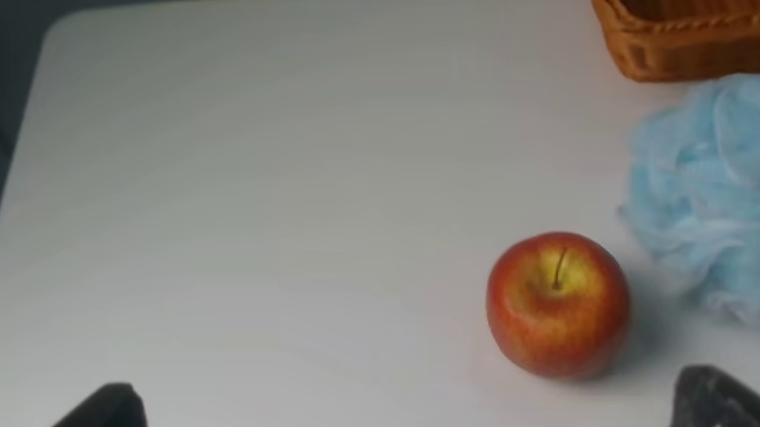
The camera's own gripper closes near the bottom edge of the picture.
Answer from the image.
1. Along the approach direction, how far is the apple located at x=558, y=305 past the fingertips? Roughly is fine.
27 centimeters
2. remaining gripper advance to the pouf located at x=720, y=194? Roughly is fine.
29 centimeters
3. Which side would I find the apple located at x=558, y=305 on relative to my fingers, left or right?
Right
4. How far across, left or right, is the pouf located at x=720, y=194 from the jaws? Roughly is fine.
Right 18 centimeters
